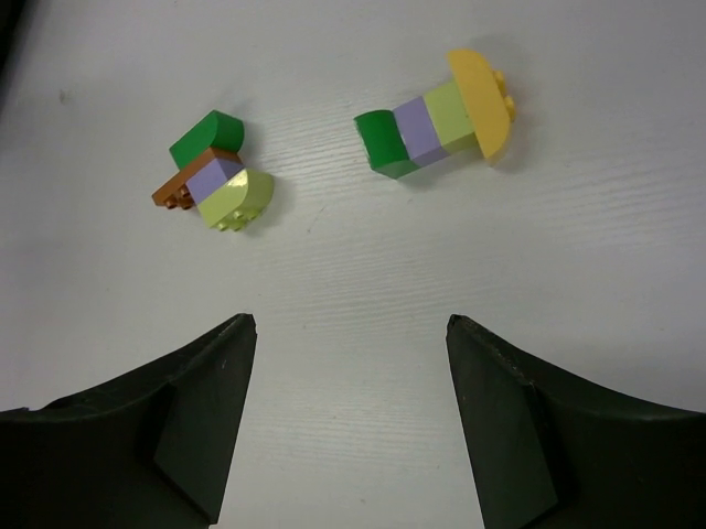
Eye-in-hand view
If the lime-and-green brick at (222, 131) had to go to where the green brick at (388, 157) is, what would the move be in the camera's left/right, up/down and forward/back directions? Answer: 10.9 centimeters right, 3.2 centimeters down, 5.7 centimeters back
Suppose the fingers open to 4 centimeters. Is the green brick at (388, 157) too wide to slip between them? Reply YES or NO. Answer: NO
